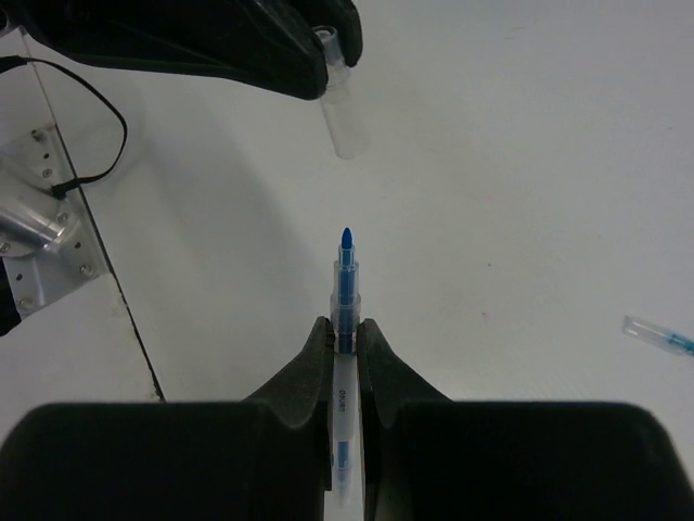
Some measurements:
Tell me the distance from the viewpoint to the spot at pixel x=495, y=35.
Around 44.6 centimetres.
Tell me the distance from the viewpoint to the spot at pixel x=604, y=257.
Around 35.3 centimetres.
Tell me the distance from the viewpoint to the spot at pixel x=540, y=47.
Around 43.4 centimetres.
